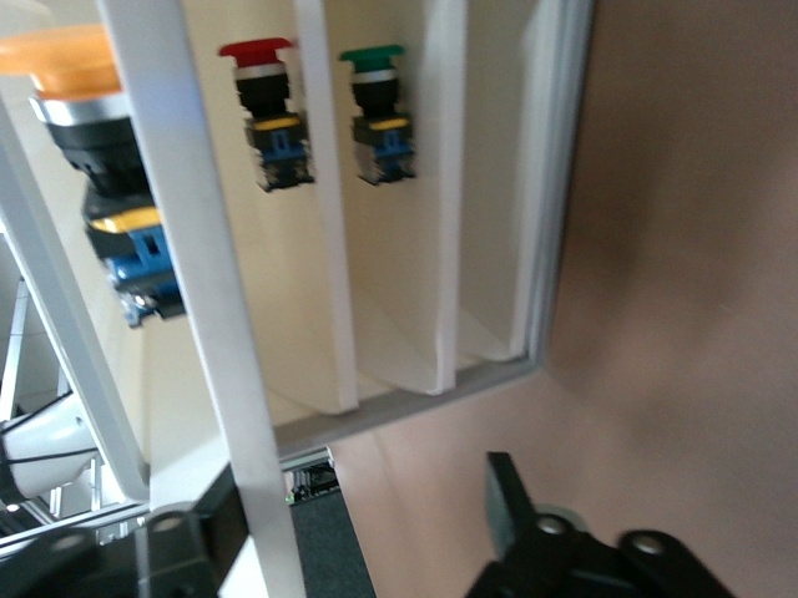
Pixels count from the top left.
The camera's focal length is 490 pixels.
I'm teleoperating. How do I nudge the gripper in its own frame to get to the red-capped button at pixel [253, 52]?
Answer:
left 68 millimetres, up 185 millimetres and forward 103 millimetres
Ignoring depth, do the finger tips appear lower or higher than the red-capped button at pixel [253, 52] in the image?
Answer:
lower
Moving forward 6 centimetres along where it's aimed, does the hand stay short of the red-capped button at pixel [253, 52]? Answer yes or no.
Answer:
yes
